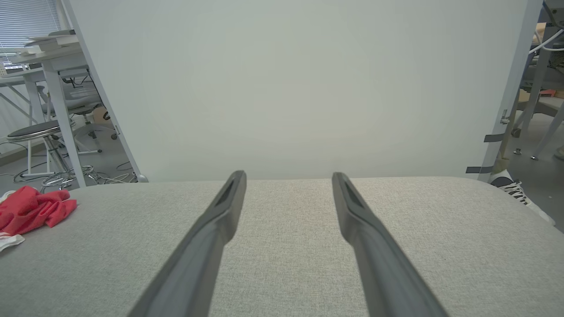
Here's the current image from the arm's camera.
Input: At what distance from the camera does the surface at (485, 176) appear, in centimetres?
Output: approximately 59.3 cm
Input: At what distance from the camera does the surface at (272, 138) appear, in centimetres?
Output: approximately 68.5 cm
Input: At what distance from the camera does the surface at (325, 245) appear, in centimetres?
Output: approximately 30.0 cm
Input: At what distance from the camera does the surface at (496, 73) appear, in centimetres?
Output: approximately 48.1 cm
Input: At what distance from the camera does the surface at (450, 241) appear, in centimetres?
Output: approximately 28.7 cm
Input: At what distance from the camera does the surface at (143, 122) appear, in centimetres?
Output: approximately 76.8 cm
